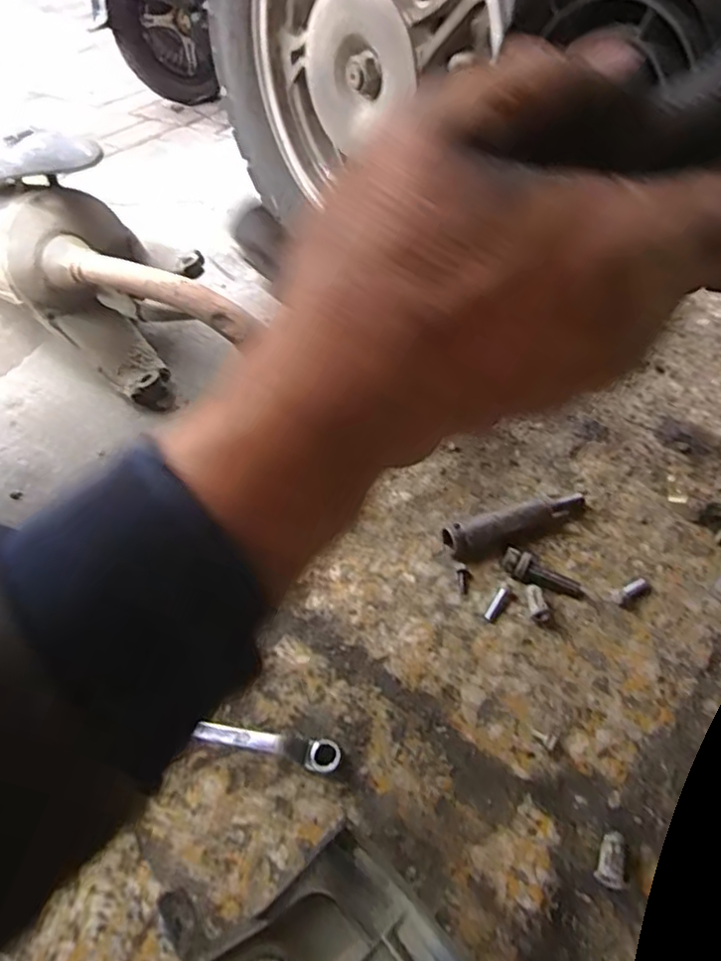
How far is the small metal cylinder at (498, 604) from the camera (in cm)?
41.4
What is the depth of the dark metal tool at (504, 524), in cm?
45.7
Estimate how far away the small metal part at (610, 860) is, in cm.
31.3
